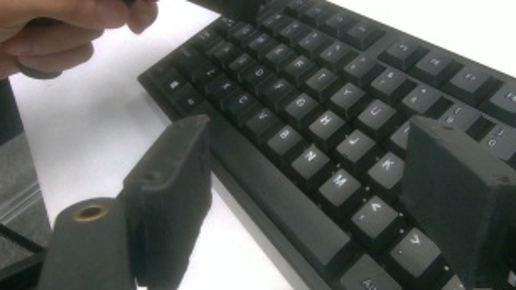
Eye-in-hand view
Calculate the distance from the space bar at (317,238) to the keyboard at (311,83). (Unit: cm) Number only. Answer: 8.4
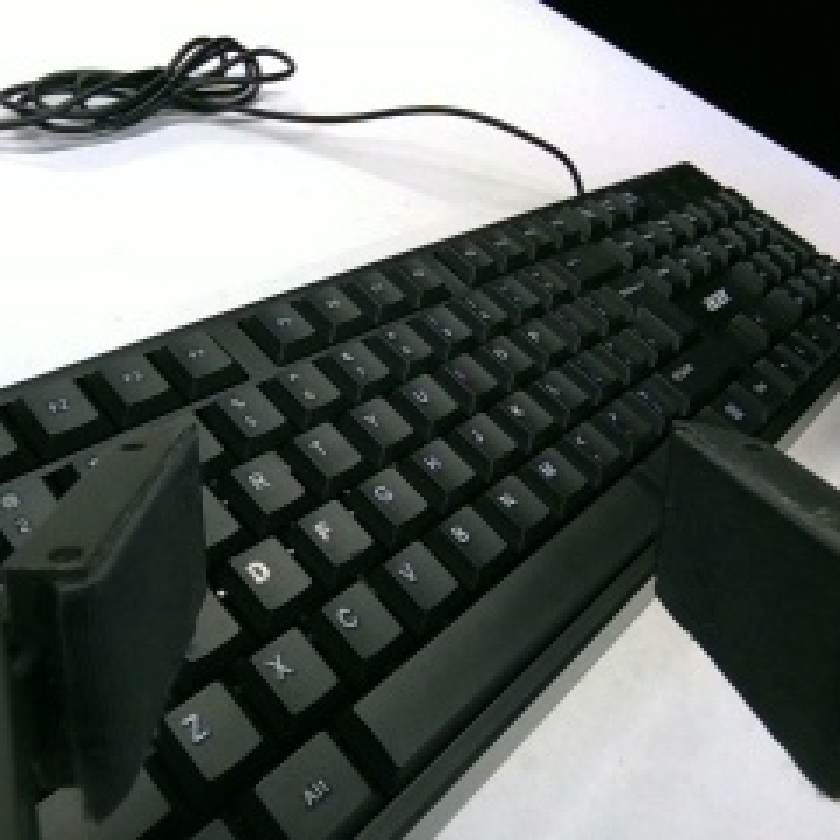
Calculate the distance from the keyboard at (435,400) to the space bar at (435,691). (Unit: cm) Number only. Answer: 8.2
